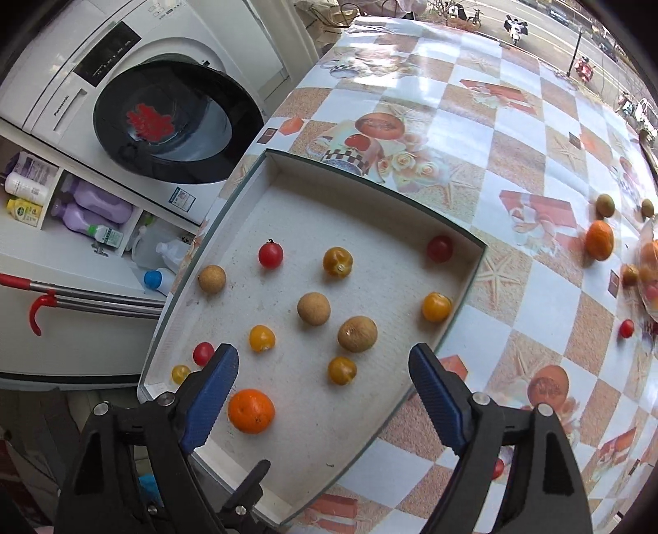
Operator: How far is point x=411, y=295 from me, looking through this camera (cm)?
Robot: 18.5 centimeters, roughly.
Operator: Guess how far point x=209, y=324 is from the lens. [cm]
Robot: Looks like 23.1 centimeters.
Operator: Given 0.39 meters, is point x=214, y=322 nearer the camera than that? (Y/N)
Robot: Y
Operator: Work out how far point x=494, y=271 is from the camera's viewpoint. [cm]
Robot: 17.0 centimeters.
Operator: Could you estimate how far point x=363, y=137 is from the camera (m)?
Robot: Close to 0.225 meters.
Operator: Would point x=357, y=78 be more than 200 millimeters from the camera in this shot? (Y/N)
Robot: Y
